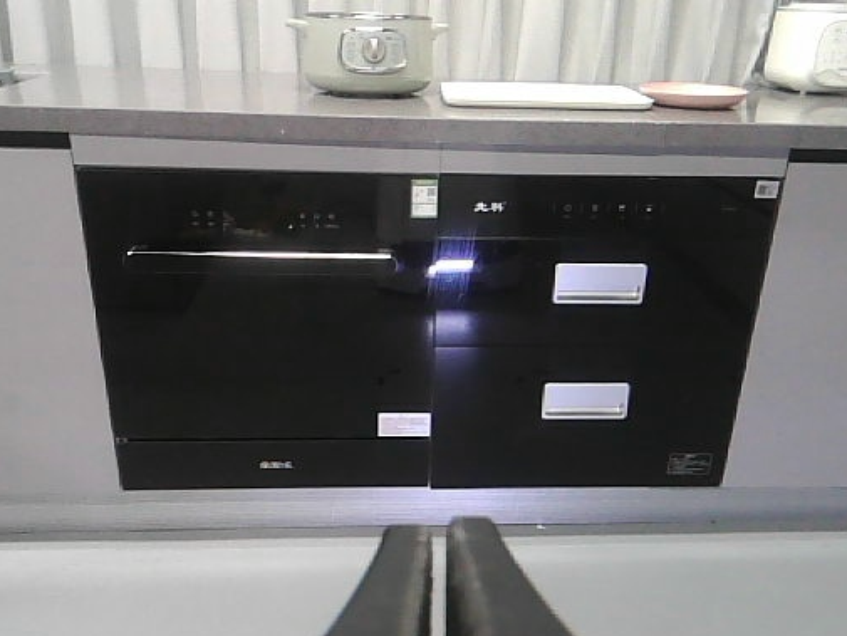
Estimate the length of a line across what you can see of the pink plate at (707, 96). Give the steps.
Actual size ≈ 17.8 cm
Edges: (642, 93), (743, 98)
Apparent size = √((743 − 642)² + (98 − 93)²) = 101 px
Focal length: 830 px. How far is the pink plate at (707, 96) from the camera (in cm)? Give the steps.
Depth = focal length × actual size ÷ apparent size = 830 × 17.8 ÷ 101 = 146.3 cm
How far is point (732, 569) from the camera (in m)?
1.61
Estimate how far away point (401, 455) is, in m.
1.61
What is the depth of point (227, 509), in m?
1.64
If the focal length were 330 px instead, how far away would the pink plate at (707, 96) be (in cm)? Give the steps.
Depth = focal length × actual size ÷ apparent size = 330 × 17.8 ÷ 101 = 58.2 cm
